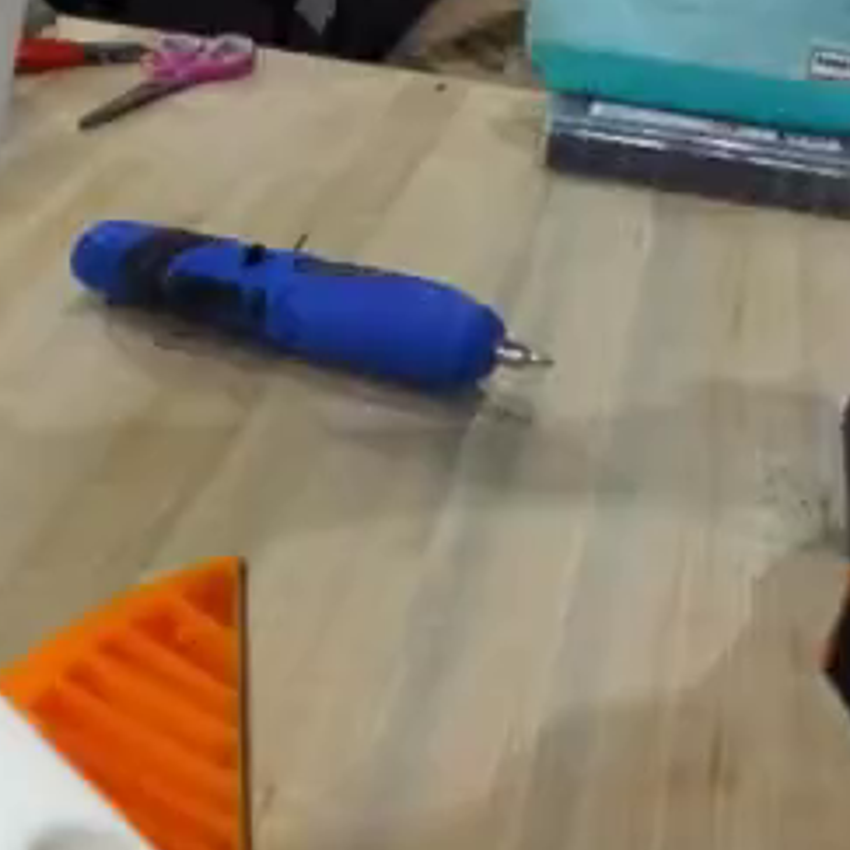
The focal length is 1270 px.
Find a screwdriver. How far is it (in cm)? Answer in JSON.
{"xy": [386, 327], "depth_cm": 54.6}
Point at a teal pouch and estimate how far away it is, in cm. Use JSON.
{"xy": [729, 22], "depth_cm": 73.9}
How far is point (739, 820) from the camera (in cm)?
37.8
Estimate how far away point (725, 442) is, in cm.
54.9
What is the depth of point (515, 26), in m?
1.466
